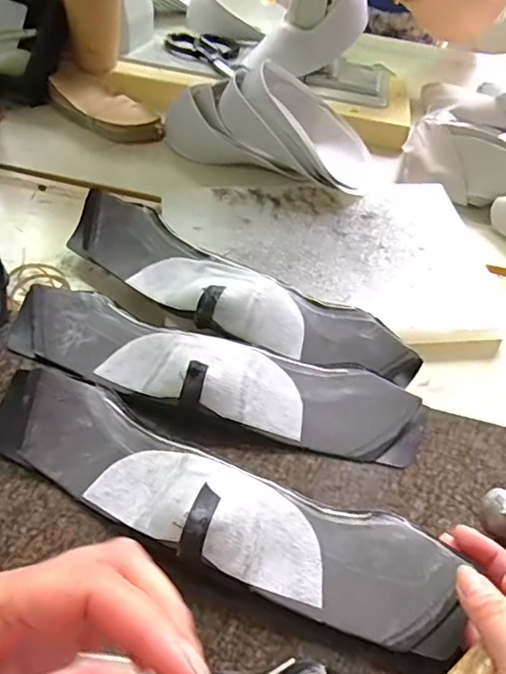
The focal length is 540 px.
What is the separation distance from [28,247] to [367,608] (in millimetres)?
410

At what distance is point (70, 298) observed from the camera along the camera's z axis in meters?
0.431

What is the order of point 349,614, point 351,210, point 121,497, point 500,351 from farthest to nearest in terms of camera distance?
point 351,210, point 500,351, point 121,497, point 349,614

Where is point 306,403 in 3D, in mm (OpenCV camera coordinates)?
(39, 49, 397)

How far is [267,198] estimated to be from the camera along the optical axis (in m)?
0.536

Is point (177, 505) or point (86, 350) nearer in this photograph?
point (177, 505)

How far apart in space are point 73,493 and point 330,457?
0.174m

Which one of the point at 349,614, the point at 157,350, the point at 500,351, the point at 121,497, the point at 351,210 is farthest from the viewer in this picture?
the point at 351,210

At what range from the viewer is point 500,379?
45.5 centimetres

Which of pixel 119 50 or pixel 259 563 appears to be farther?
pixel 119 50

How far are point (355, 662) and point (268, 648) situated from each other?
1.96 inches

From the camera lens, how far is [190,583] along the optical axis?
32.4 cm

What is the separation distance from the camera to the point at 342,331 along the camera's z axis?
434 millimetres

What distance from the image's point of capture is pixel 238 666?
0.983ft

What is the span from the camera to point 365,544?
1.110 feet

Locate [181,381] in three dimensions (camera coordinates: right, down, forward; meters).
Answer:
(-0.051, 0.031, 0.381)

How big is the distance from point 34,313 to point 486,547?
0.356 meters

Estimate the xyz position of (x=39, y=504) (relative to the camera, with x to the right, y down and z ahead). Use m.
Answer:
(-0.136, 0.107, 0.345)

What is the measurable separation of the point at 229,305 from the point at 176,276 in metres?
0.060

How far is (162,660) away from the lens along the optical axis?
0.162 meters

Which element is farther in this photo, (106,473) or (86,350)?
(86,350)

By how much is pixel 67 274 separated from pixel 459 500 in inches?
14.59

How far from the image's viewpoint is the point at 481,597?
0.916ft
